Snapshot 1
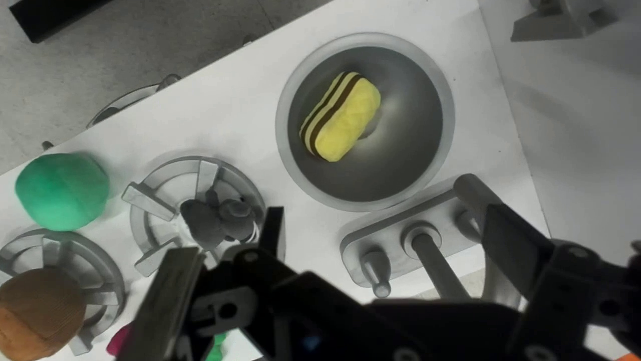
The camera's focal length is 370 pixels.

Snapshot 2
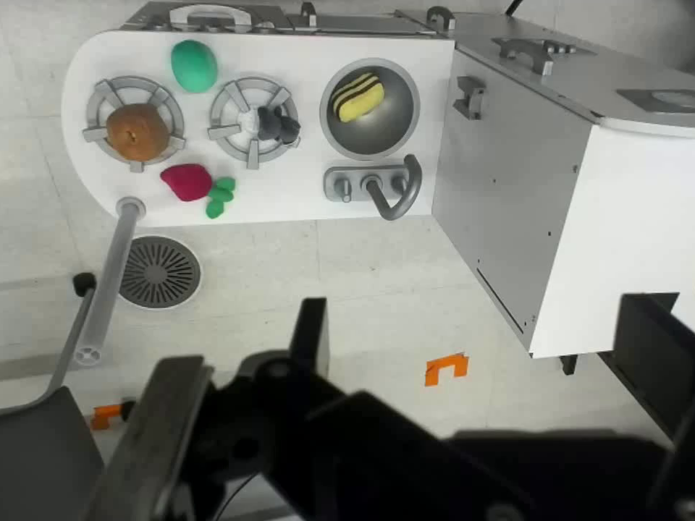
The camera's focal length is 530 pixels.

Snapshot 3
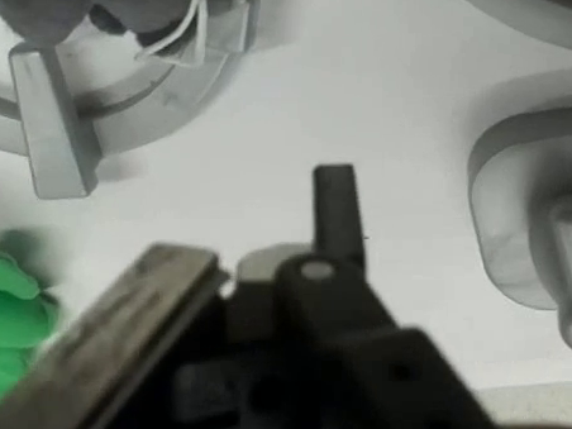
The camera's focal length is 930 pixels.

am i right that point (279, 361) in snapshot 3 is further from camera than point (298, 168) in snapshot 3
No
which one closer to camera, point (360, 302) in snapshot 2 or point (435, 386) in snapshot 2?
point (360, 302) in snapshot 2
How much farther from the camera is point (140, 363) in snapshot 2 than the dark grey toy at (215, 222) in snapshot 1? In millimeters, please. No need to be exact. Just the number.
1263
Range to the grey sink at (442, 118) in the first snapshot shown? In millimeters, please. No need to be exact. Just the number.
351
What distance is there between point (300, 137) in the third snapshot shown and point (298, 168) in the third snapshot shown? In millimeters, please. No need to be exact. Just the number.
12
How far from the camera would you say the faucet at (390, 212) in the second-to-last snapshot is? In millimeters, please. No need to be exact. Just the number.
854
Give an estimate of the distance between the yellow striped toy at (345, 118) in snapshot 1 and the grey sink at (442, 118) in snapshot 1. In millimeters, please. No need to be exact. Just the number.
93
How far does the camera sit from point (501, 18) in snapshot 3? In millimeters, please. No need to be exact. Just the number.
262
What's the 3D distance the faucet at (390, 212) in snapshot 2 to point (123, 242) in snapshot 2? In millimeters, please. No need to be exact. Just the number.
402
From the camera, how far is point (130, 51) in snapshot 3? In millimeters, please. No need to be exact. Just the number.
295
